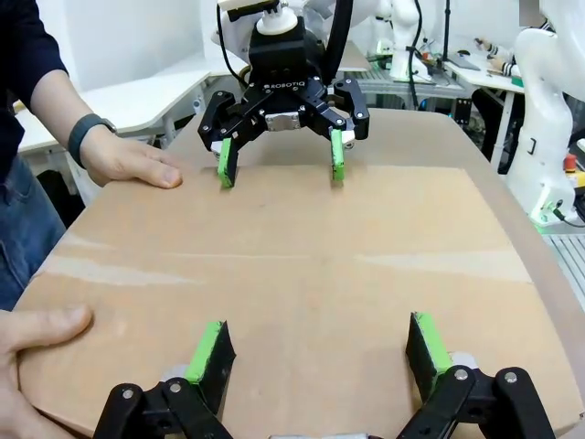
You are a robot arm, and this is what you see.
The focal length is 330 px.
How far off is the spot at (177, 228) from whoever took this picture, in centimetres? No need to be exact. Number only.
22
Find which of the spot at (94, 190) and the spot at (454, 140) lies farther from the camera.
spot at (94, 190)
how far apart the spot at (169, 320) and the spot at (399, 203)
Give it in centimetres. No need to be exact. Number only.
17
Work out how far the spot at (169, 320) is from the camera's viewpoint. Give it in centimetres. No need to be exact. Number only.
16
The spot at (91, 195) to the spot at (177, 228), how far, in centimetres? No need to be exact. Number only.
165
